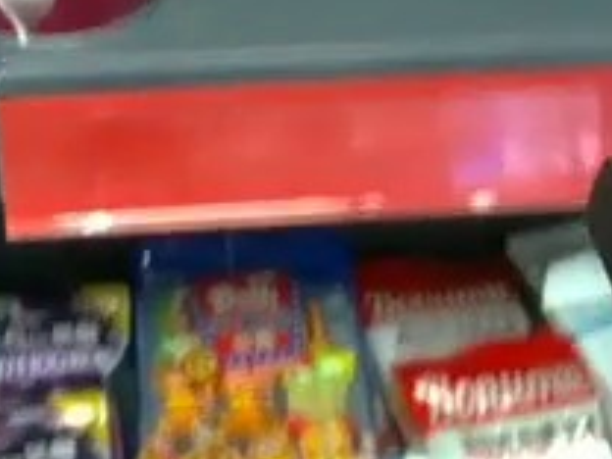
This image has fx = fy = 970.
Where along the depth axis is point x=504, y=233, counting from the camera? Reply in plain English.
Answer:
From the lens, point x=504, y=233 is about 0.788 m away.
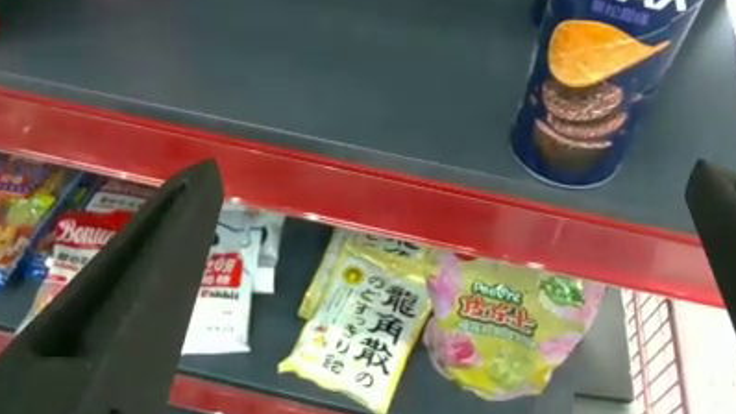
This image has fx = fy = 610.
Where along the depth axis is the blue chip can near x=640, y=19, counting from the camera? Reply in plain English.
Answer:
From the lens, the blue chip can near x=640, y=19 is about 0.248 m away.
